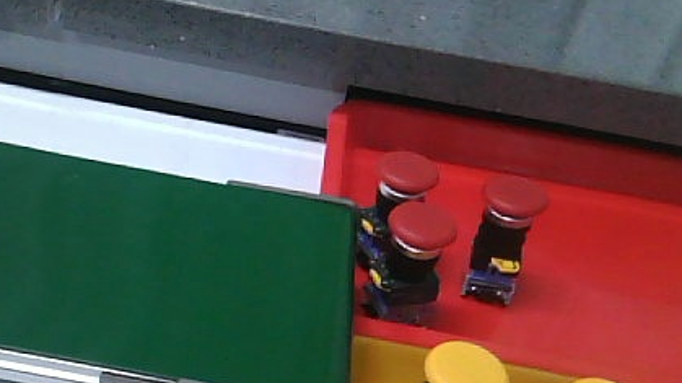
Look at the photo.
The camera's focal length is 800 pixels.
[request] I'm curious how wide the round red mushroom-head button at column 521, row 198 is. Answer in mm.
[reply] ~36 millimetres
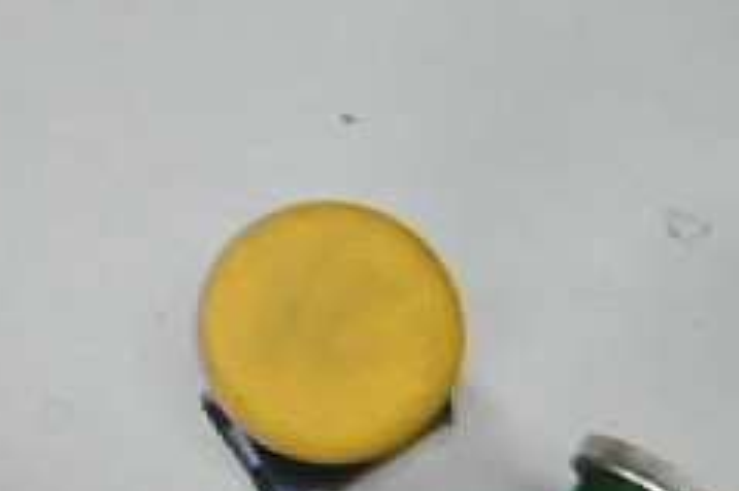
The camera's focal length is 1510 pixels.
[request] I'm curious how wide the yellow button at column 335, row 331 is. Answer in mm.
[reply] ~37 millimetres
